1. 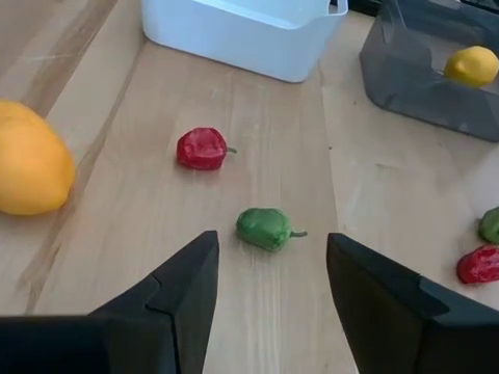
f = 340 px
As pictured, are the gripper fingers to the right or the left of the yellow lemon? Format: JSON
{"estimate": "left"}
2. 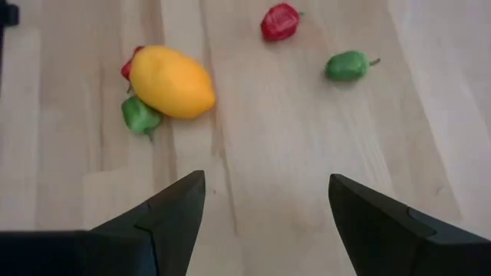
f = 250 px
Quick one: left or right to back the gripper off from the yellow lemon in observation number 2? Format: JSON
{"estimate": "right"}
